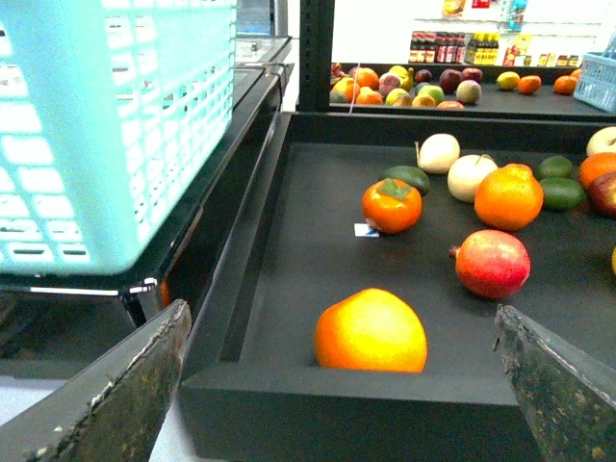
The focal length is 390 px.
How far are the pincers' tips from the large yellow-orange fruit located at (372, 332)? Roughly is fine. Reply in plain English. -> Distance from the fingertips to the large yellow-orange fruit located at (372, 332): 222 millimetres.
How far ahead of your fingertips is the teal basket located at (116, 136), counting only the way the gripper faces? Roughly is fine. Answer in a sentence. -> Counting only the direction the gripper points, the teal basket located at (116, 136) is ahead of the jaw tips by 108 millimetres.
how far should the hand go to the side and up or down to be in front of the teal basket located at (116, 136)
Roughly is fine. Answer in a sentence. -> The alignment correction needed for the teal basket located at (116, 136) in the end effector's frame is 101 millimetres to the left and 18 millimetres up.
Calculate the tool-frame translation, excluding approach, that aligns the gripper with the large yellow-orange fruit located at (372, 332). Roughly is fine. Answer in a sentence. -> In the gripper frame, pointing the fingers straight at the large yellow-orange fruit located at (372, 332) calls for a shift of 44 millimetres to the right and 155 millimetres down.
